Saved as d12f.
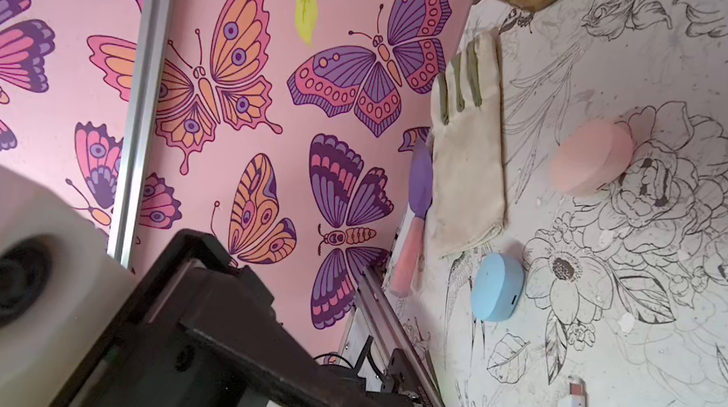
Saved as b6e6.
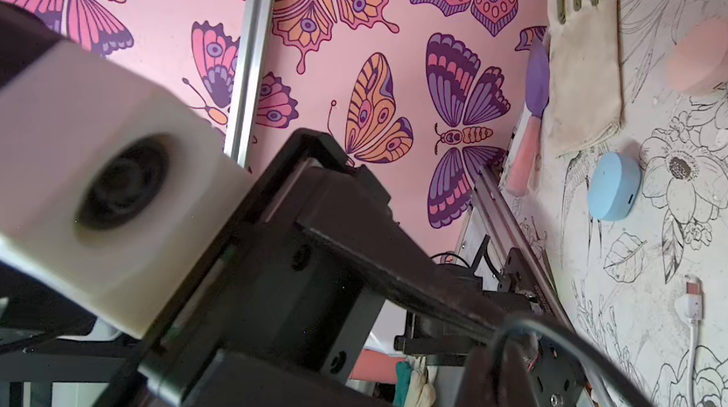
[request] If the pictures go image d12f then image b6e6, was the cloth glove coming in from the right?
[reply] No.
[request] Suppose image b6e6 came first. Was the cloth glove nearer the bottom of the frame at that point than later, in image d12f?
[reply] No.
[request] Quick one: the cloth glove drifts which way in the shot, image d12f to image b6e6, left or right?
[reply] Right.
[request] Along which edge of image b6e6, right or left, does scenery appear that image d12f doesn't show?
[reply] Left.
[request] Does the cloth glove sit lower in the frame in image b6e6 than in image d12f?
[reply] No.
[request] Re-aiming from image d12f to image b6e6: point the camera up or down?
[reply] Down.
